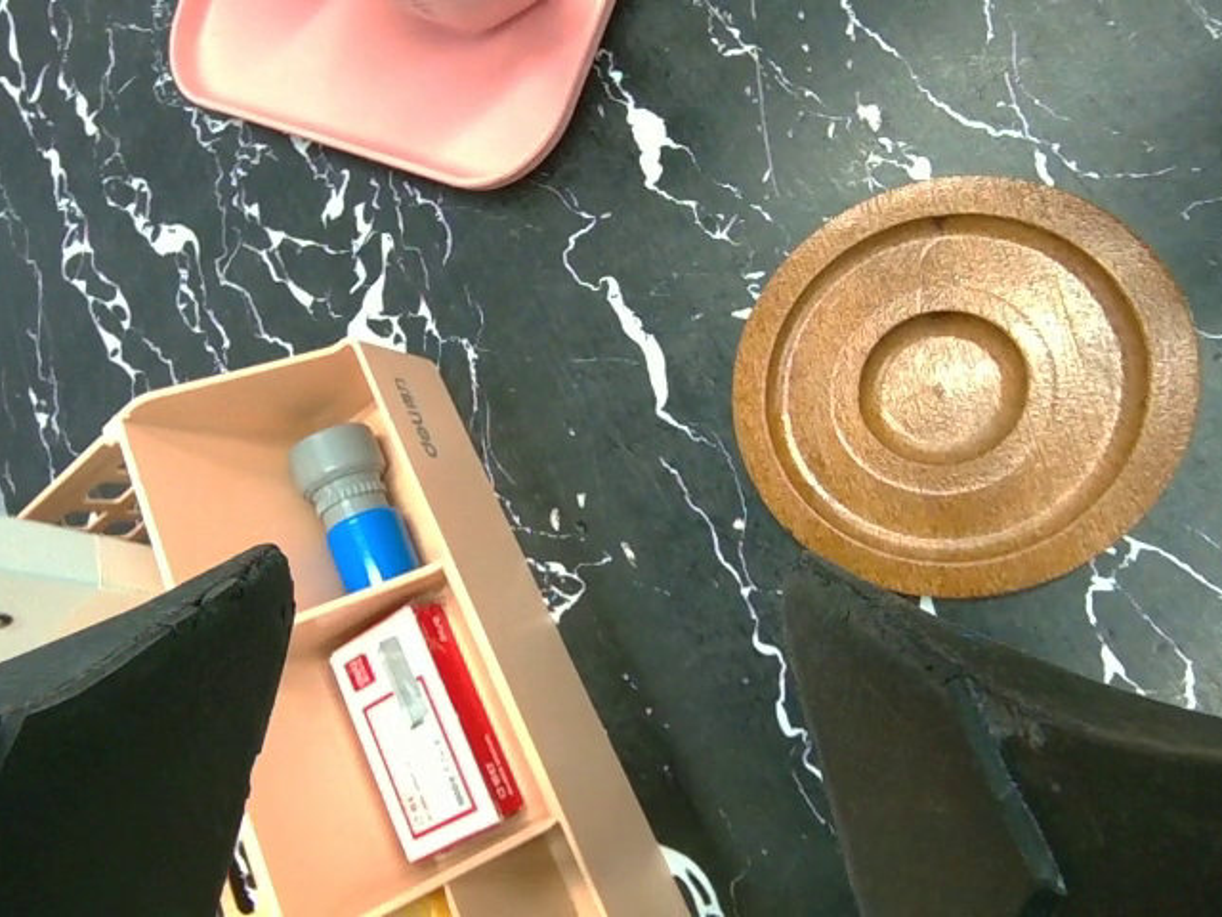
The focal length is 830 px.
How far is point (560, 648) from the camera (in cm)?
27.1
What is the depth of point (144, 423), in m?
0.257
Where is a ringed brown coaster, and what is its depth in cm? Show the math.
Pixel: (965, 377)
Opposite edges: (966, 178), (966, 597)
Apparent size = 597 − 178 = 419 px
Real size ≈ 10.8 cm
Distance = focal length × real size ÷ apparent size = 830 × 10.8 ÷ 419 = 21.4 cm
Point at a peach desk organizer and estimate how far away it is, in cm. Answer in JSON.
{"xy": [178, 486], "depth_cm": 25.7}
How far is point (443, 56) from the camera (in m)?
0.308
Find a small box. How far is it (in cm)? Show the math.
Pixel: (447, 788)
Opposite edges: (378, 623), (468, 836)
Apparent size = √((468 − 378)² + (836 − 623)²) = 231 px
Real size ≈ 6.8 cm
Distance = focal length × real size ÷ apparent size = 830 × 6.8 ÷ 231 = 24.4 cm
